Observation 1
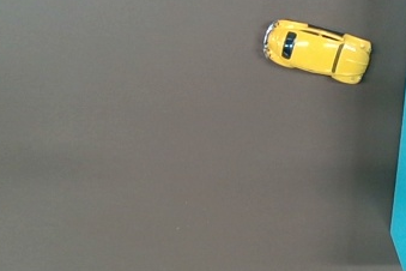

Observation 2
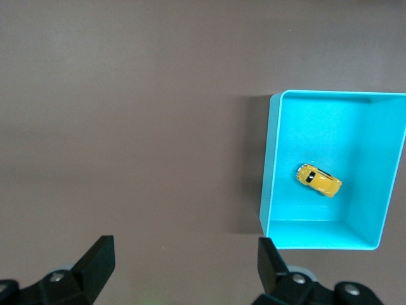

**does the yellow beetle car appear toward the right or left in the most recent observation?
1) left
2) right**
2) right

